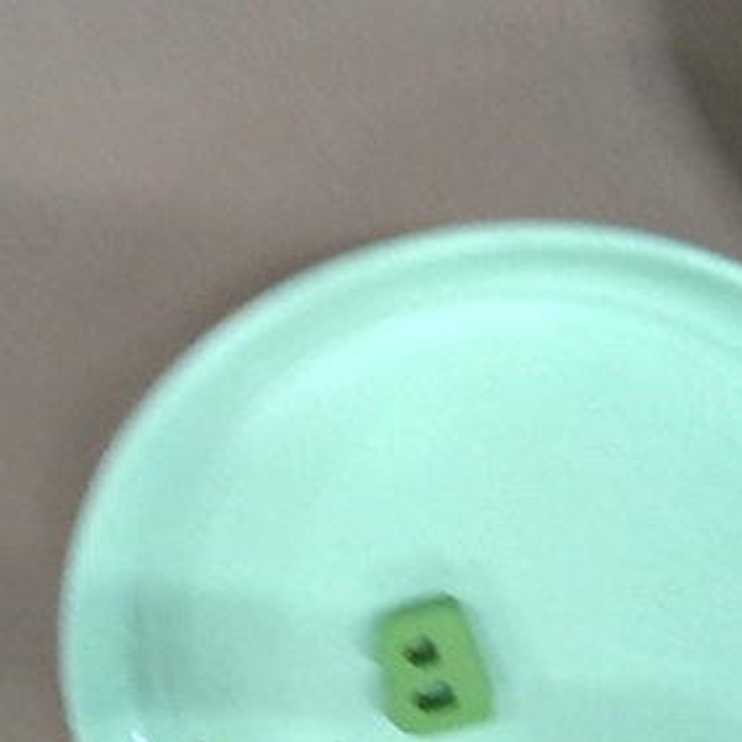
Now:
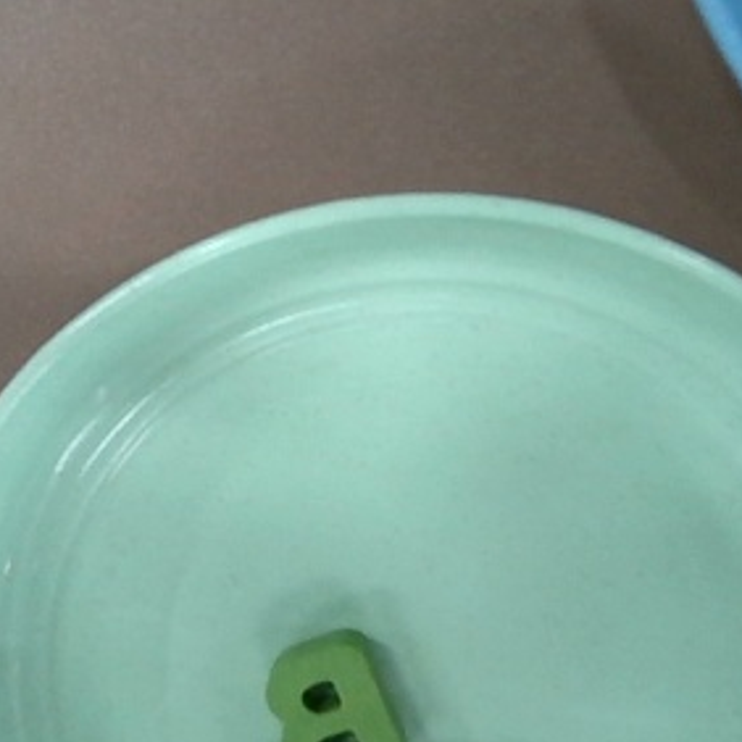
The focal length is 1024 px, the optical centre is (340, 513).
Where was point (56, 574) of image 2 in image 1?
[192, 539]
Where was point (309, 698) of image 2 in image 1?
[409, 652]
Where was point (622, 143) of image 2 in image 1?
[706, 169]
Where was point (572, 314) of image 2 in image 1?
[657, 323]
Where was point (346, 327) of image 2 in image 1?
[455, 330]
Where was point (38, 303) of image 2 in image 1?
[179, 302]
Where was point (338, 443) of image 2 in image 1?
[443, 430]
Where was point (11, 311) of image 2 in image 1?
[155, 308]
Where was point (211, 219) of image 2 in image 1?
[336, 230]
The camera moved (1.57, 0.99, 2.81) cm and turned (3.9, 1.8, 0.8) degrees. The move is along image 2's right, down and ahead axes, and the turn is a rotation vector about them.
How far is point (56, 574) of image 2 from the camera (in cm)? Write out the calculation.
In image 1: (192, 539)
Lens distortion: small
Corrected for the turn = (192, 539) rotated by (-3.9, -1.8, -0.8) degrees = (159, 612)
Disparity in x = 159 - 56 = 103 px
Pixels from centre = 159 - 340 = -181 px
Depth = (focal length × move right - pixels from centre × move ahead) / disparity = (1024 × 1.57 - (-181) × 2.81) / 103 = (1607.68 - (-508.61)) / 103 = 2116.29 / 103 = 20.5 cm
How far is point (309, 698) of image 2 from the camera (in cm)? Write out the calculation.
In image 1: (409, 652)
Lens distortion: small
Corrected for the turn = (409, 652) rotated by (-3.9, -1.8, -0.8) degrees = (380, 723)
Disparity in x = 380 - 309 = 71 px
Pixels from centre = 380 - 340 = 40 px
Depth = (focal length × move right - pixels from centre × move ahead) / disparity = (1024 × 1.57 - 40 × 2.81) / 71 = (1607.68 - 112.4) / 71 = 1495.28 / 71 = 21.1 cm
